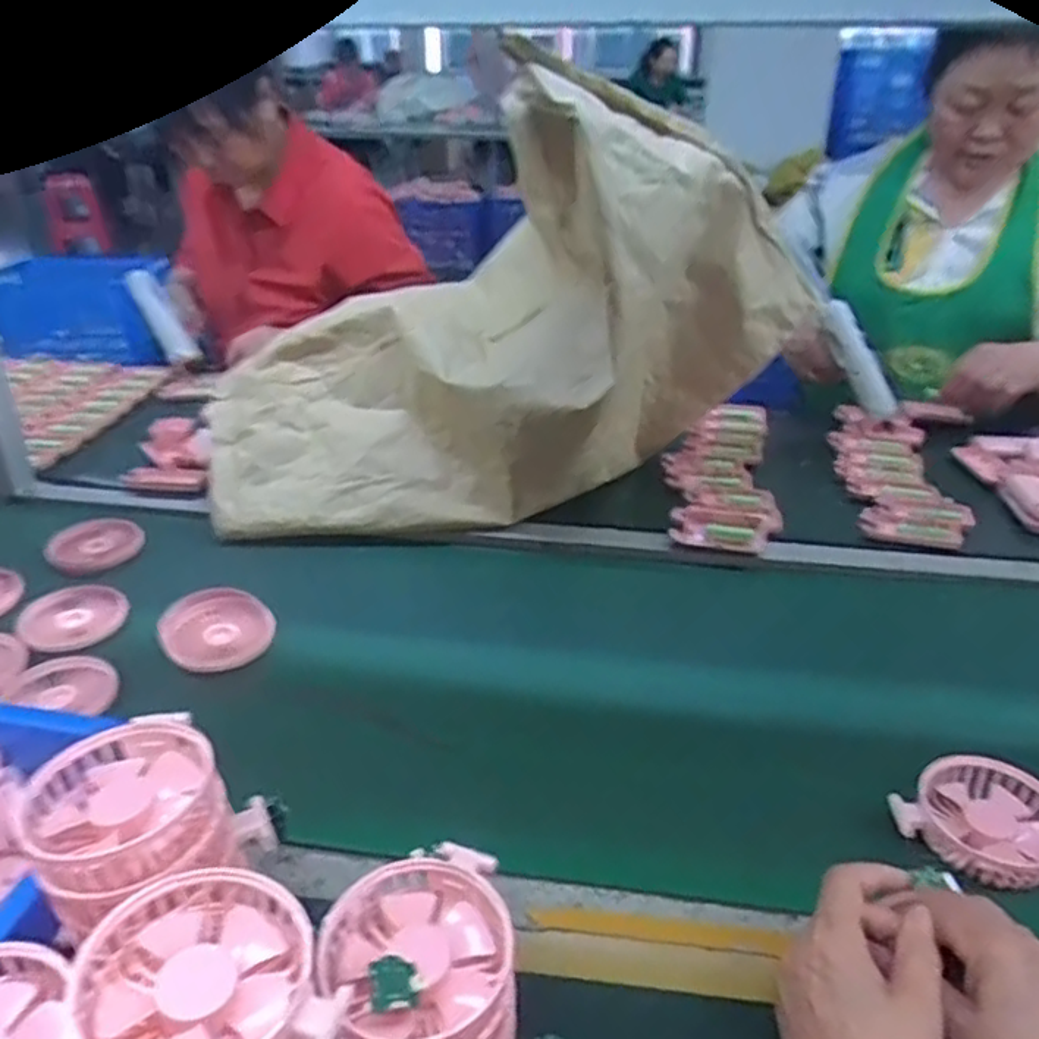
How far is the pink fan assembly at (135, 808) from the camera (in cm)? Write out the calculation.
Opposite edges: (22, 850), (216, 760)
Real size ≈ 10.8 cm
Apparent size = sqrt((216 - 22)^2 + (850 - 760)^2) = 214 px
Focal length ≈ 840 px
Depth = focal length * real size / apparent size = 840 * 10.8 / 214 = 42.4 cm
